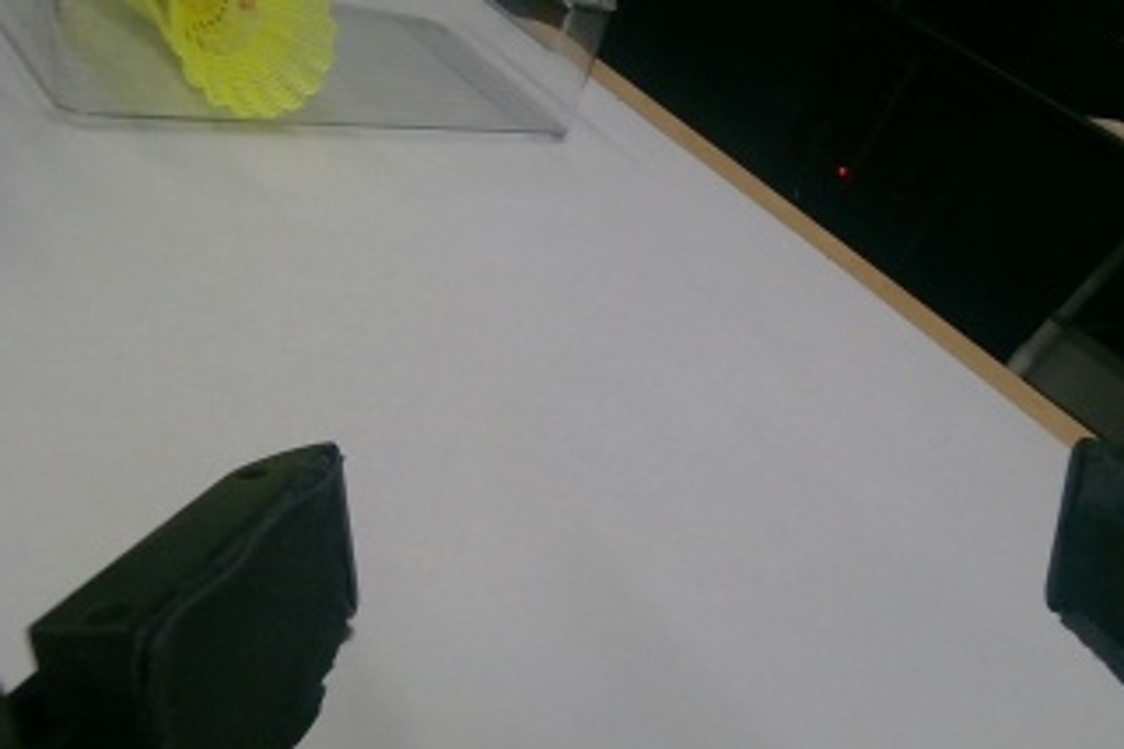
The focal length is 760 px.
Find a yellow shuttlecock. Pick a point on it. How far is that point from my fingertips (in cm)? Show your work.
Where the fingertips would meet: at (696, 464), depth ≈ 11.2 cm
Yellow shuttlecock: at (253, 43), depth ≈ 29.8 cm
Ahead = object depth - fingertip depth = 29.8 - 11.2 = 18.6 cm
Right of the fingertips ≈ -15.9 cm
Down from the fingertips ≈ -15.5 cm
Distance = √(ahead² + right² + down²) = √(18.6² + (-15.9)² + (-15.5)²) = 29.0 cm
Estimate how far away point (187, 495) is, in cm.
18.4
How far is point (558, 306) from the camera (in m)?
0.31
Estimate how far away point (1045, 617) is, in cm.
28.4
